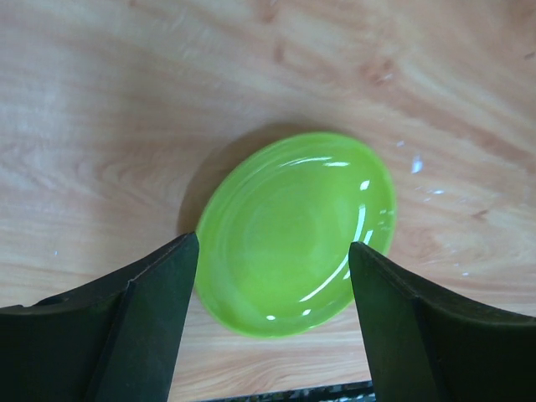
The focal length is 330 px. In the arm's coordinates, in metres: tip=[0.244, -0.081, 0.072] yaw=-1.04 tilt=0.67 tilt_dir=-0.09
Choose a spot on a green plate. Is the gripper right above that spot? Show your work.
Green plate: at (297, 230)
Spot straight below the gripper: (236, 207)
Error right in the picture ≈ 0.046 m
Error up in the picture ≈ -0.026 m
Picture right, in the arm's axes = (cos(yaw), sin(yaw)) = (cos(-1.04), sin(-1.04)) = (0.506, -0.862)
Picture up, in the arm's axes = (-sin(yaw), cos(yaw)) = (0.862, 0.506)
Move = error right × picture right + error up × picture up = 0.046 × (0.506, -0.862) + (-0.026) × (0.862, 0.506) = (0.001, -0.053) m
New position = tip + move = (0.244, -0.081) + (0.001, -0.053) = (0.245, -0.134) m
Length of the move = √(0.001² + (-0.053)²) = 0.053 m
Lined up (within 0.02 m)? 0.053 ≥ 0.02, so no
